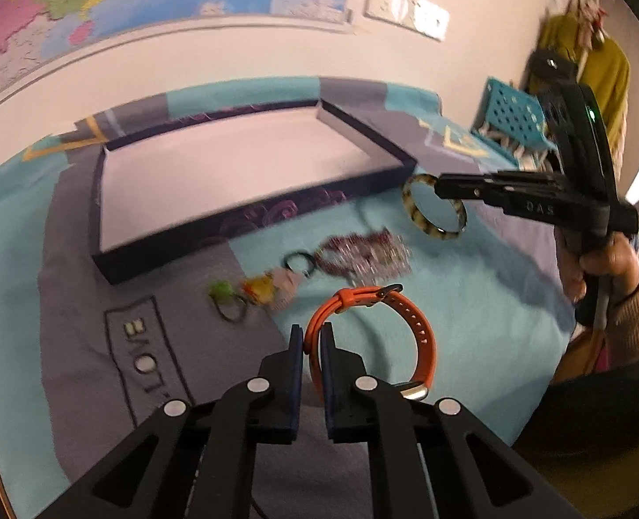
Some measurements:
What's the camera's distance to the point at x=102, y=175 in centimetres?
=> 19.1
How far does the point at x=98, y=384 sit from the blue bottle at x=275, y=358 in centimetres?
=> blue bottle not visible
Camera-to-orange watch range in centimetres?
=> 14.0
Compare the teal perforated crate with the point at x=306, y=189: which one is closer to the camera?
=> point at x=306, y=189
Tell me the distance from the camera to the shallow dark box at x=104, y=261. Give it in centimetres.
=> 13.0
